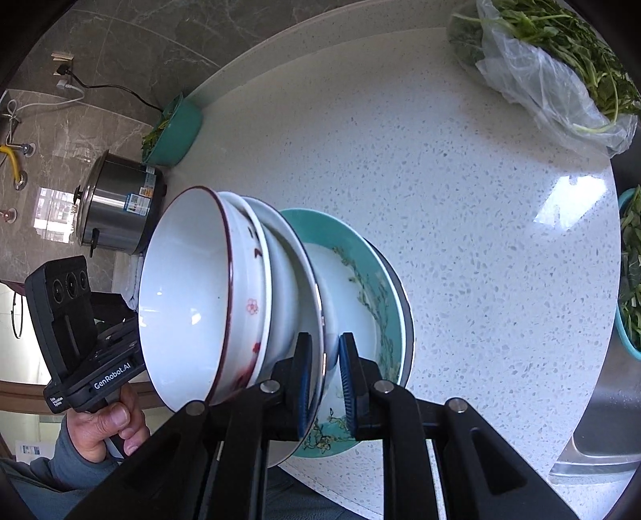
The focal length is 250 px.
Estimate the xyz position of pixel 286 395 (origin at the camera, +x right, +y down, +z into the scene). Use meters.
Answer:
(-0.012, 0.040, 0.076)

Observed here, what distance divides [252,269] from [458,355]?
0.485 feet

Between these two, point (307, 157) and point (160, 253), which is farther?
point (307, 157)

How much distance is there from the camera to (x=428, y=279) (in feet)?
0.553

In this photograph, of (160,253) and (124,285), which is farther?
(124,285)

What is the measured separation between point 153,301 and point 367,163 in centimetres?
20.7

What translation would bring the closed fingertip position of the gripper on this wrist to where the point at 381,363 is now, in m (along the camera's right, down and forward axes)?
(0.038, 0.020, 0.023)

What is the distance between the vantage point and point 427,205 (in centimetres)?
17.2

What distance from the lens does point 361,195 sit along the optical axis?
20.6 cm

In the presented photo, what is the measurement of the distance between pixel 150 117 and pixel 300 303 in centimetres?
85.1

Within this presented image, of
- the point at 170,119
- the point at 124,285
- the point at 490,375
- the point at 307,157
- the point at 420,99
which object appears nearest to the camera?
the point at 490,375

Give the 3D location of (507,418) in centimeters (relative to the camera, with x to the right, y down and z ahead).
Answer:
(13.5, 10.2, 11.9)

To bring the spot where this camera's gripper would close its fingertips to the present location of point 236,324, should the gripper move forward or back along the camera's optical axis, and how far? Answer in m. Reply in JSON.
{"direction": "back", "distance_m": 0.046}

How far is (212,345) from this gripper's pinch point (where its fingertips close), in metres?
0.073

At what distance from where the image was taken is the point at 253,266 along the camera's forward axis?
0.306 ft

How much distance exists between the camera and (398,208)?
18.6 centimetres

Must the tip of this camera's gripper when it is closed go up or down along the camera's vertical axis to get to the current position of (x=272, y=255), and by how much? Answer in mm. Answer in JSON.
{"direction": "up", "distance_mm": 46}

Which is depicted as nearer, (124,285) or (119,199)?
(119,199)

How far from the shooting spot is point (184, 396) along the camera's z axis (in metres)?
0.117

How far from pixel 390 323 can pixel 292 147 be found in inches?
8.98

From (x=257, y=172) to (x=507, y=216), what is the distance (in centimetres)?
28.1

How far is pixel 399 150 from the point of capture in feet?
0.615

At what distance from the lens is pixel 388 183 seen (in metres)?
0.192

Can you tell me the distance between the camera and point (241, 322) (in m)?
0.085

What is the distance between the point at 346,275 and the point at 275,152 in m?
0.197

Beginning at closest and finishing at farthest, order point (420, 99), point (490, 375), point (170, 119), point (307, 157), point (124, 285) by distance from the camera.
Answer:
point (490, 375) → point (420, 99) → point (307, 157) → point (170, 119) → point (124, 285)

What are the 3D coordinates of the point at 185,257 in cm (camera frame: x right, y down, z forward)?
(-8.9, -1.3, 14.4)
